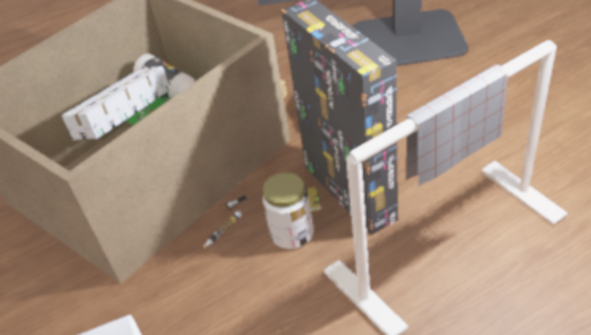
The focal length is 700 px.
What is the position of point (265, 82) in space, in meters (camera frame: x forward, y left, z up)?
(1.173, 0.047, 0.138)

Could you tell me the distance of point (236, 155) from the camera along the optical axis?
118.9cm

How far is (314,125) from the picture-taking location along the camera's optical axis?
1.10 metres

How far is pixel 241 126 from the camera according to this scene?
117.0 centimetres

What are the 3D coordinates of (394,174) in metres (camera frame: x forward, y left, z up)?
(1.042, -0.149, -0.011)

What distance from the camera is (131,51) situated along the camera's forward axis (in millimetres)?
1319

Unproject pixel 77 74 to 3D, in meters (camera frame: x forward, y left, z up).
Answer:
(1.249, 0.366, 0.154)

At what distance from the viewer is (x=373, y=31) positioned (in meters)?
1.50

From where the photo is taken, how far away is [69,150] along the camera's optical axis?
129.4cm

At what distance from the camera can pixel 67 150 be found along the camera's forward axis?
50.86 inches

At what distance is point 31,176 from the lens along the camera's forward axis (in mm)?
1042

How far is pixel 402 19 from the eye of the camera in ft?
4.76

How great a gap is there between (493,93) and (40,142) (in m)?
0.77

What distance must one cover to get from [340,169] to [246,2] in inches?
27.38
